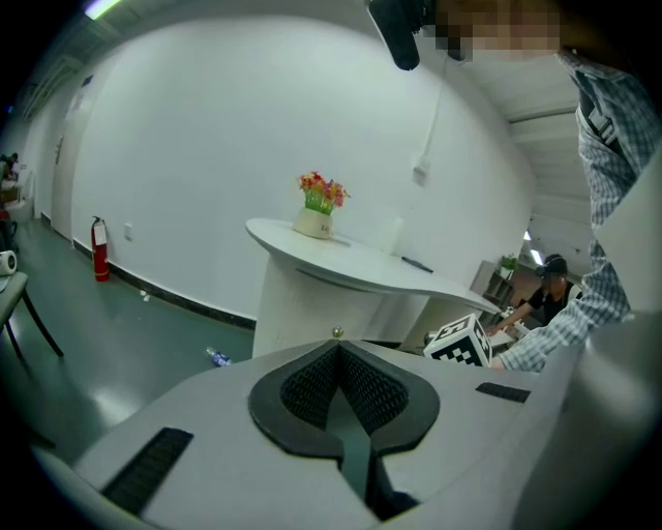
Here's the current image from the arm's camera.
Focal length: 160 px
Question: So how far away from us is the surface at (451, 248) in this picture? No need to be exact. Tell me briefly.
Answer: I'd estimate 101 centimetres.

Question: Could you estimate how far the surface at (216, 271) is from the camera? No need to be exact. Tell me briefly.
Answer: Looks like 79 centimetres.

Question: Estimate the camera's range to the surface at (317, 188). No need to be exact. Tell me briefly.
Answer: 43 centimetres.

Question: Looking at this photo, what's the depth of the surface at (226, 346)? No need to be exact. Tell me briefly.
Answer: Approximately 74 centimetres.

